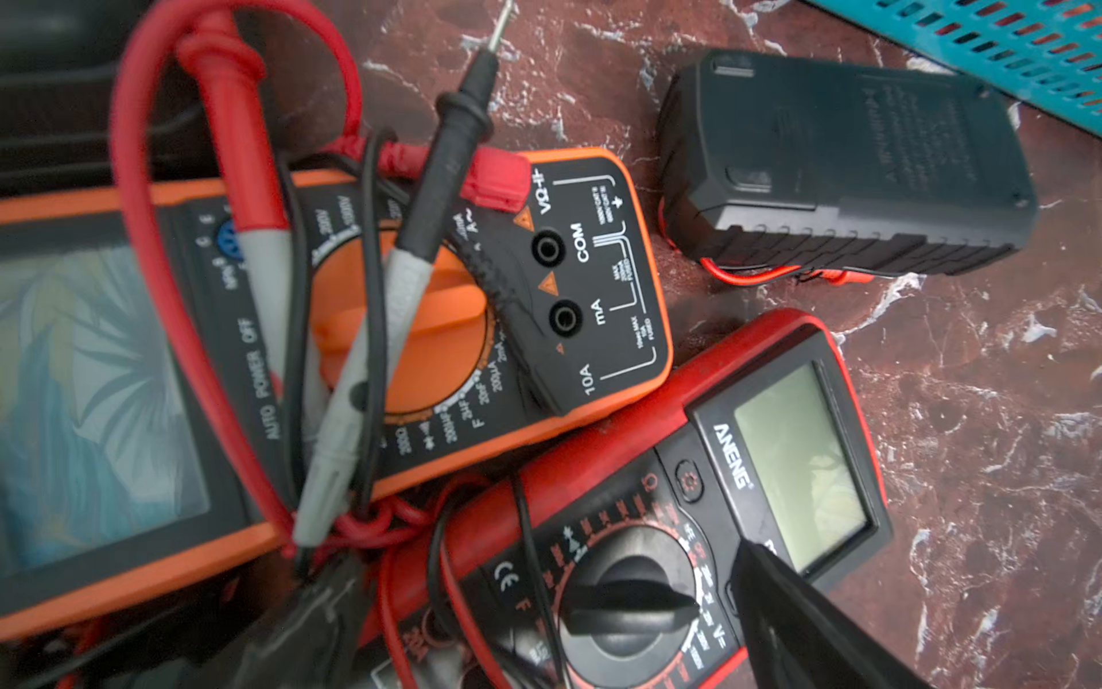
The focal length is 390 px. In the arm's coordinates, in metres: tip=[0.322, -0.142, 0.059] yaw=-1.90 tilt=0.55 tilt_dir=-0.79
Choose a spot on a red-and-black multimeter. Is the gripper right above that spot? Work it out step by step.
Red-and-black multimeter: at (740, 455)
Where the gripper would land: (542, 544)
Error right in the picture ≈ 0.065 m
Error up in the picture ≈ 0.017 m
Picture right, in the arm's axes = (cos(yaw), sin(yaw)) = (cos(-1.90), sin(-1.90)) = (-0.323, -0.946)
Picture up, in the arm's axes = (-sin(yaw), cos(yaw)) = (0.946, -0.323)
Move = error right × picture right + error up × picture up = 0.065 × (-0.323, -0.946) + 0.017 × (0.946, -0.323) = (-0.005, -0.067) m
Target = tip + move = (0.322, -0.142) + (-0.005, -0.067) = (0.317, -0.209) m
Distance to move = √((-0.005)² + (-0.067)²) = 0.067 m
Lined up (within 0.02 m)? 0.067 ≥ 0.02, so no
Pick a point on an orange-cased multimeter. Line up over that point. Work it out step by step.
Orange-cased multimeter: at (128, 513)
Where the gripper would land: (542, 544)
Error right in the picture ≈ -0.086 m
Error up in the picture ≈ 0.018 m
Picture right, in the arm's axes = (cos(yaw), sin(yaw)) = (cos(-1.90), sin(-1.90)) = (-0.323, -0.946)
Picture up, in the arm's axes = (-sin(yaw), cos(yaw)) = (0.946, -0.323)
Move = error right × picture right + error up × picture up = -0.086 × (-0.323, -0.946) + 0.018 × (0.946, -0.323) = (0.045, 0.076) m
Target = tip + move = (0.322, -0.142) + (0.045, 0.076) = (0.367, -0.066) m
Distance to move = √(0.045² + 0.076²) = 0.088 m
Lined up before moving (within 0.02 m)? 0.088 ≥ 0.02, so no
